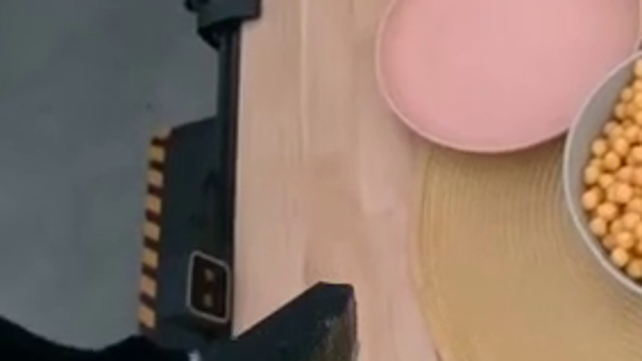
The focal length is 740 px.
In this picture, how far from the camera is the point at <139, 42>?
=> 77.3 inches.
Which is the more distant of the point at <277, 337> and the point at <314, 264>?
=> The point at <314, 264>.
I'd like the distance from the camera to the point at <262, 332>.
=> 3.4 inches.
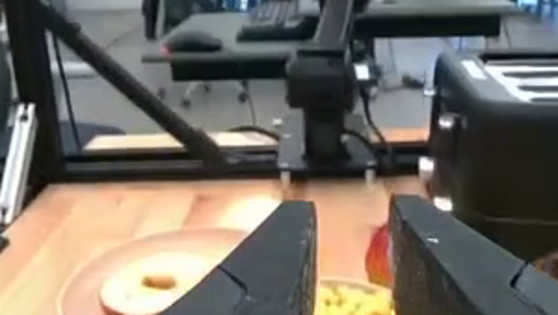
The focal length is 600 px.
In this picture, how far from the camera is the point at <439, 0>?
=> 49.6 inches.
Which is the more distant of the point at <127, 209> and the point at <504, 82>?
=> The point at <127, 209>.
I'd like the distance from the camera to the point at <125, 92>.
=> 29.7 inches.
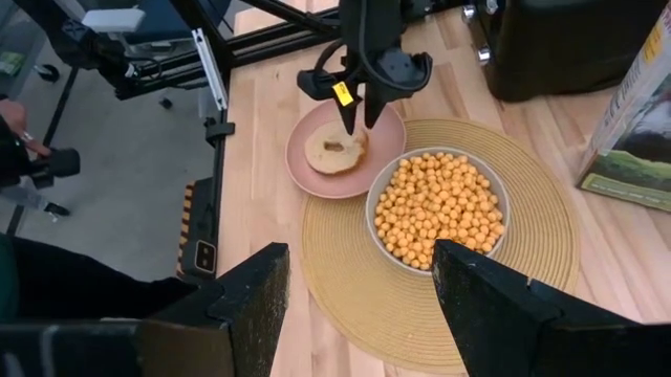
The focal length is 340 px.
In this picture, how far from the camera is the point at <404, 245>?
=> 16.1 inches.
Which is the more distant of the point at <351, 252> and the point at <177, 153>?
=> The point at <177, 153>.
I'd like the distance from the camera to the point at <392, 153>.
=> 21.2 inches.
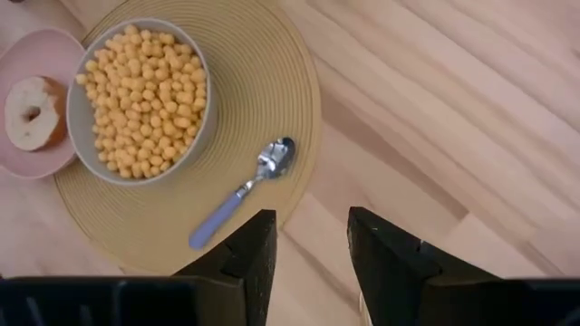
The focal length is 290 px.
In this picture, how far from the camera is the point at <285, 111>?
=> 12.7 inches.
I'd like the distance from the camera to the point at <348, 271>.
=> 11.6 inches.
